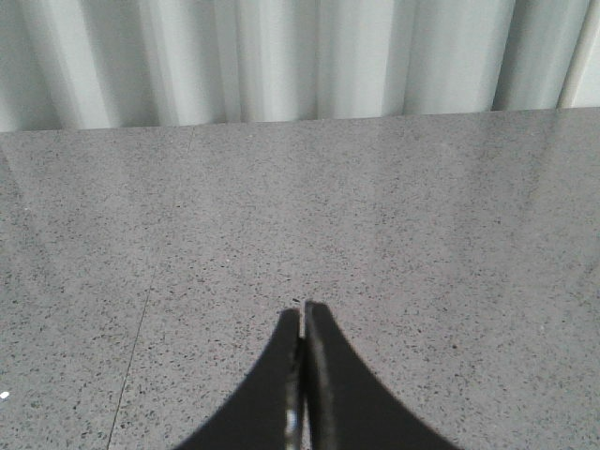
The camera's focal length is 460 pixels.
- camera range to the point at 357,77: 657 mm
- straight-line distance the point at 460,33 to the point at 20,106: 619 mm
- Euclidean the point at 382,16–the point at 238,110: 238 mm
- the point at 460,33 distance from lens: 636 mm
- the point at 20,106 observed depth: 653 mm
- closer: the point at 238,110 or the point at 378,389: the point at 378,389
